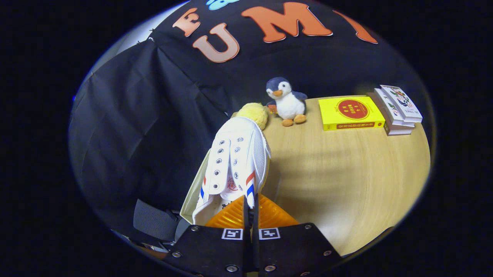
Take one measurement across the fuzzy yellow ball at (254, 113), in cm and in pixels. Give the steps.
True span: about 12.5 cm
Endpoints: (242, 106), (267, 120)
Apparent span = sqrt((267 - 242)^2 + (120 - 106)^2) = 29 px
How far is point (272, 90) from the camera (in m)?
0.420
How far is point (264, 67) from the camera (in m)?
0.574
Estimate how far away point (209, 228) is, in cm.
6.3
